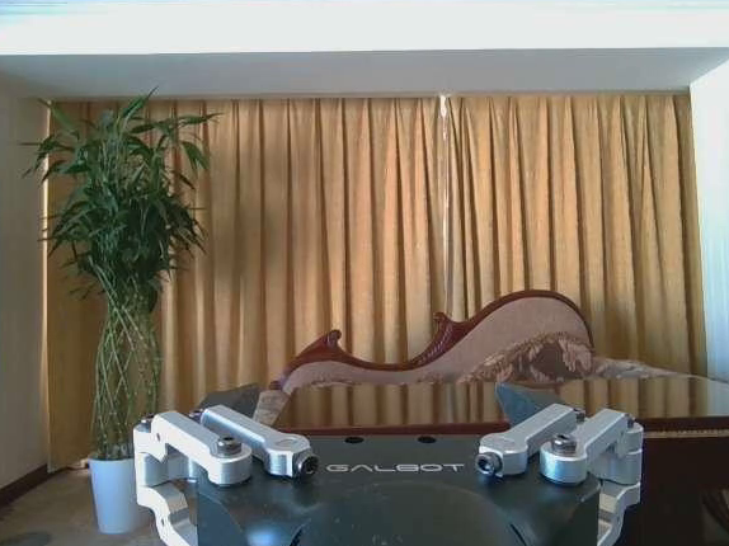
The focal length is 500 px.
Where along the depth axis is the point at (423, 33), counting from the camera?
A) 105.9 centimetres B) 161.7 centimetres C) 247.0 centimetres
C)
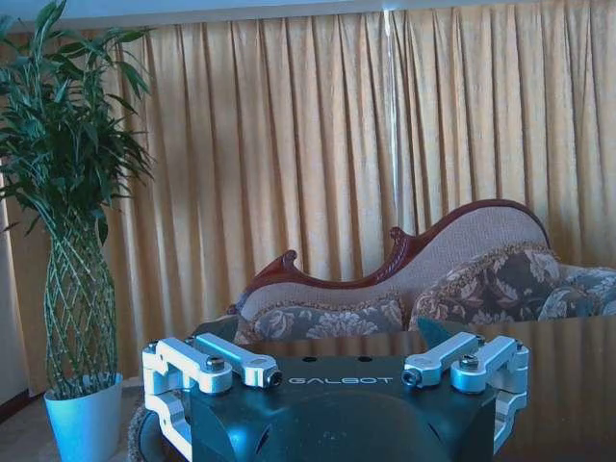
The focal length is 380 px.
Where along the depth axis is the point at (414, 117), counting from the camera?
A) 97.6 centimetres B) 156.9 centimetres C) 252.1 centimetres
C)
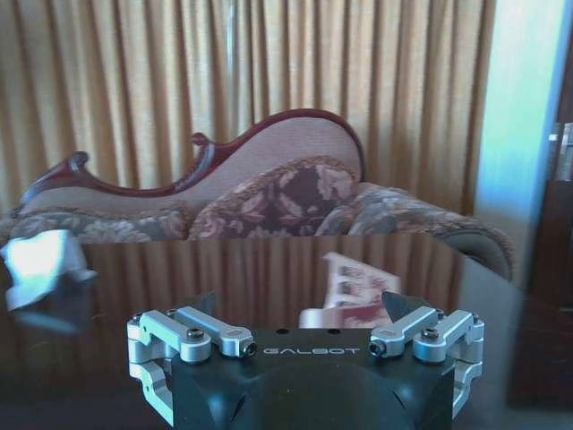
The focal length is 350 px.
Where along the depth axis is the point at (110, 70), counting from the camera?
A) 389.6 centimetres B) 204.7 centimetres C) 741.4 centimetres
B)
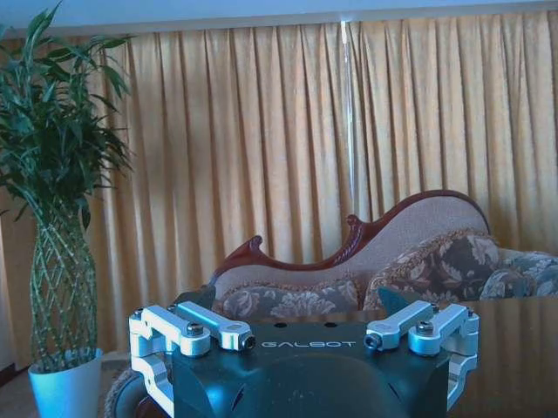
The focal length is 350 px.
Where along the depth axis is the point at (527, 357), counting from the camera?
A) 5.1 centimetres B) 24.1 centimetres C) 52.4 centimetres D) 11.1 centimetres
C)
